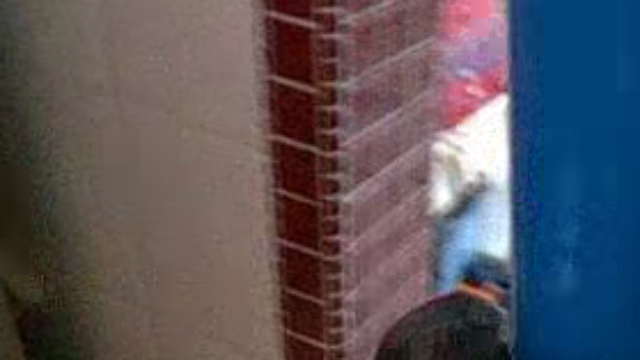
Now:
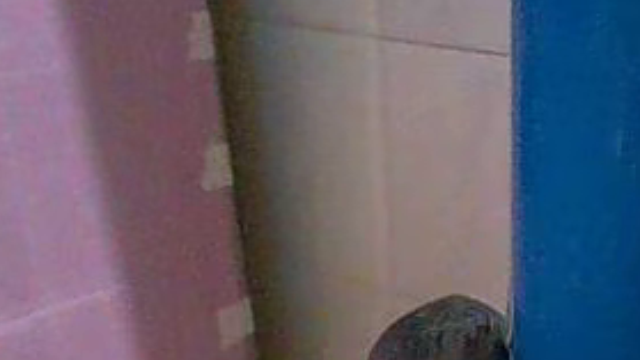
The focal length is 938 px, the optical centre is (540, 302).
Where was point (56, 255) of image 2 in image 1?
out of view
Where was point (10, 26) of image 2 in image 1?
out of view
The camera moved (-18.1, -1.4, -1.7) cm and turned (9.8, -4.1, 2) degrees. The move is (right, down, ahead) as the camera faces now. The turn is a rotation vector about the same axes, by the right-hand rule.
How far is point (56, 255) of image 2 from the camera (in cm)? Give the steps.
Match in image 1: out of view, so can't triangulate
Depth ≈ 65.3 cm
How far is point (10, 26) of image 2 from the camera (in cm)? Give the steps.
Match in image 1: out of view, so can't triangulate
Depth ≈ 59.9 cm
